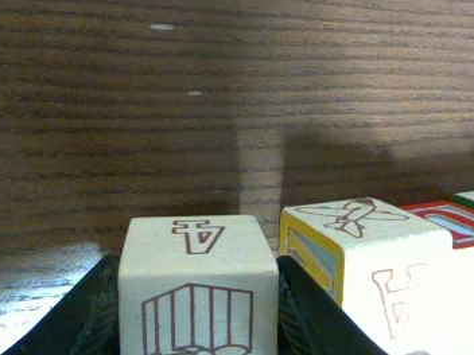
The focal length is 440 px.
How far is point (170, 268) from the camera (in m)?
0.079
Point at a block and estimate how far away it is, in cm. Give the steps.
Position in the image: (198, 266)
Edge pixels: (119, 290), (276, 290)
Size in pixels = 276 - 119 = 157 px
Physical size ≈ 2.8 cm
Depth = focal length · physical size / size in pixels = 440 · 2.8 / 157 = 7.8 cm
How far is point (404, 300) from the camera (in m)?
0.100
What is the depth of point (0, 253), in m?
0.101
